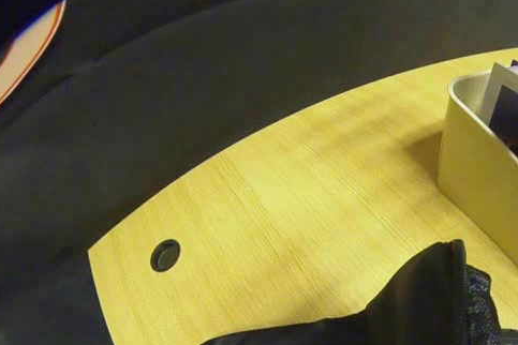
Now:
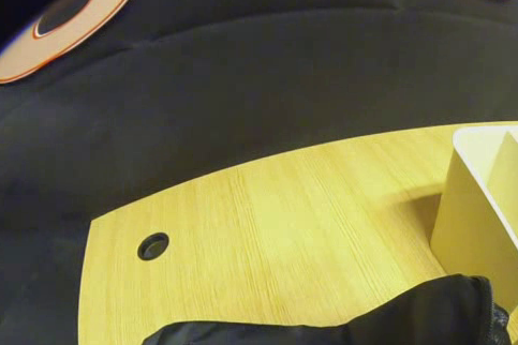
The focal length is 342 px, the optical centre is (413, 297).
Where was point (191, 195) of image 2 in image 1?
[184, 194]
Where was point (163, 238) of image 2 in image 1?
[172, 244]
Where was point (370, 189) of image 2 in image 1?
[363, 144]
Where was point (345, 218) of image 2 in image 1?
[350, 178]
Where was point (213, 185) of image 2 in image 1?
[203, 178]
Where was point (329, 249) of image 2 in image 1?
[346, 211]
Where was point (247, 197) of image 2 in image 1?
[243, 181]
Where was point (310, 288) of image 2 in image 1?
[342, 252]
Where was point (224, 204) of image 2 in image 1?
[222, 193]
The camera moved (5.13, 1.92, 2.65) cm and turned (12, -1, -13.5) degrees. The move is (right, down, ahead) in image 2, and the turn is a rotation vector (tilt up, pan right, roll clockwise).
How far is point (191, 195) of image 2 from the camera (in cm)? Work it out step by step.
In image 1: (184, 194)
Lens distortion: too large to triangulate
Estimated depth ≈ 48.2 cm
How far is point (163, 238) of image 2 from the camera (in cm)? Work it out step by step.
In image 1: (172, 244)
Lens distortion: too large to triangulate
Estimated depth ≈ 43.1 cm
